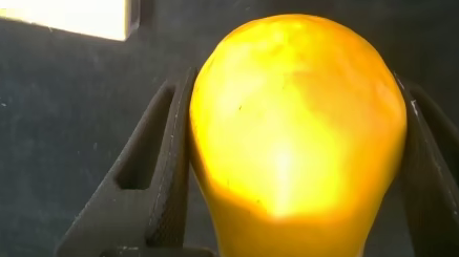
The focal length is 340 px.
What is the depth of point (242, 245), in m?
0.096
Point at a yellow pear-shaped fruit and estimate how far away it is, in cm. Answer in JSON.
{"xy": [298, 113], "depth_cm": 8.5}
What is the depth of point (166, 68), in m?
0.173
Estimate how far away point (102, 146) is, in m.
0.198
